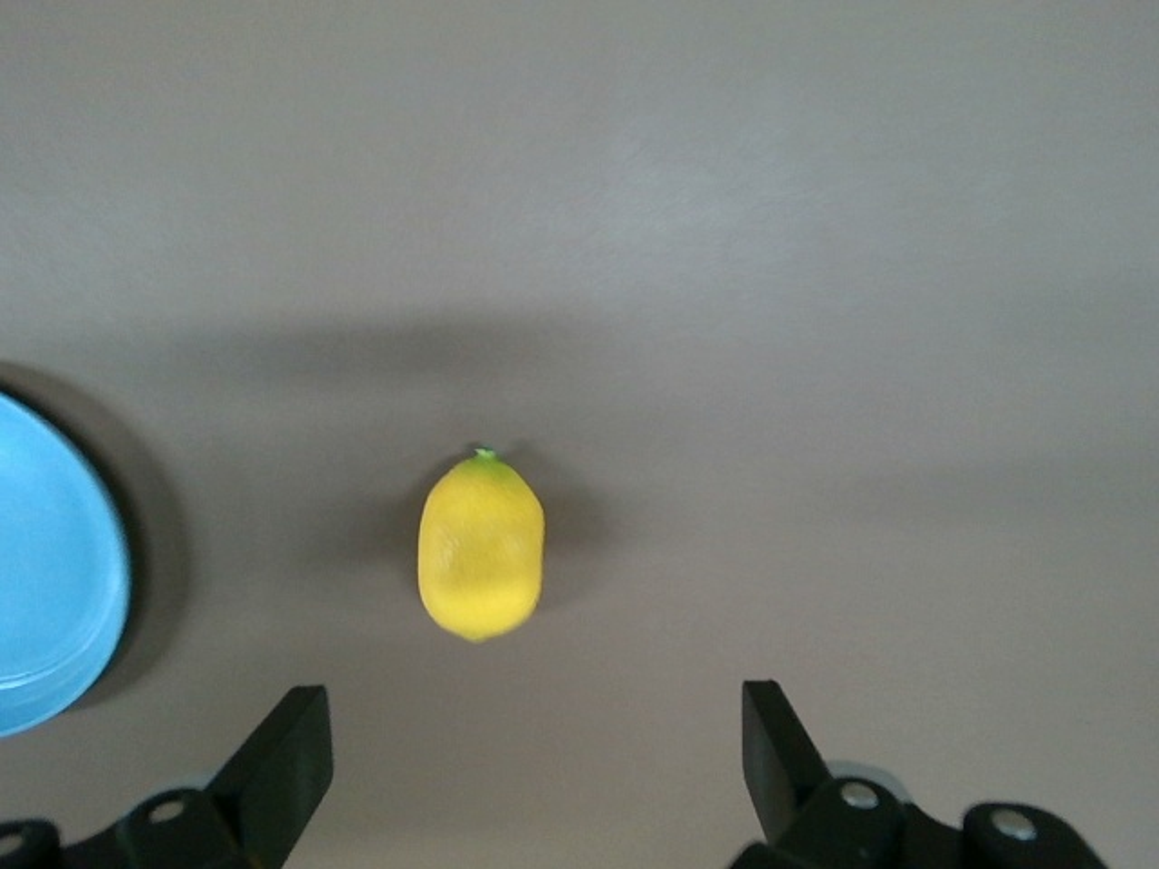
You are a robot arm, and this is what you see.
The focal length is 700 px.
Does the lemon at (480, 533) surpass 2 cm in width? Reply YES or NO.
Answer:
YES
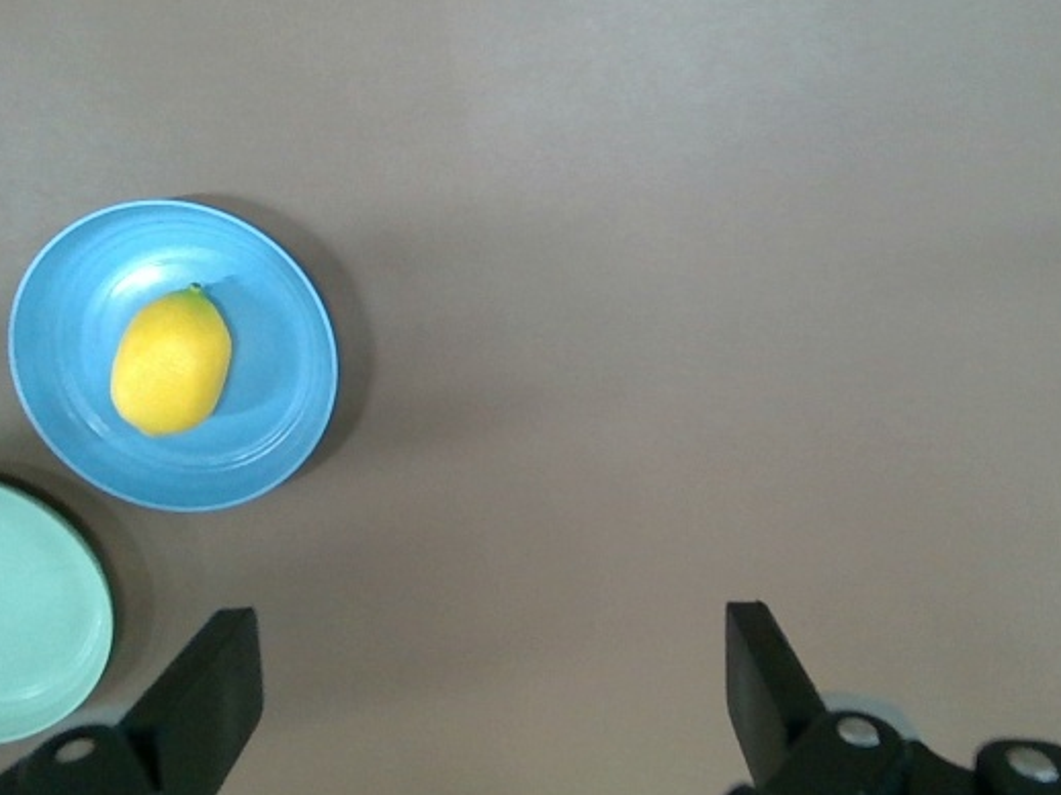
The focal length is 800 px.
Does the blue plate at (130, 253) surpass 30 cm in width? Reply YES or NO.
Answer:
NO
